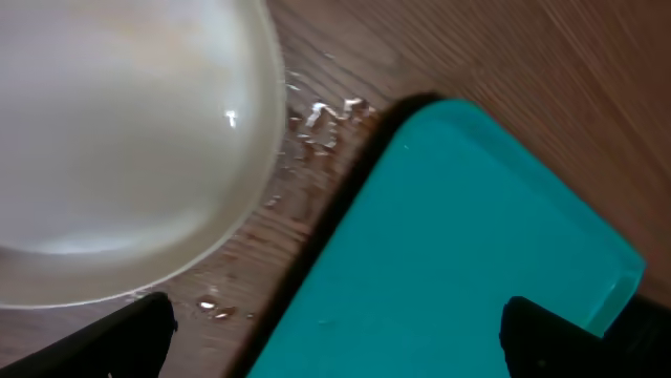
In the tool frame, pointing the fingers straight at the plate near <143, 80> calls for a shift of 0.09 m left and 0.05 m up.
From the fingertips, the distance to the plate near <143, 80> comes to 0.15 m.
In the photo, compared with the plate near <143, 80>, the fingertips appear lower.
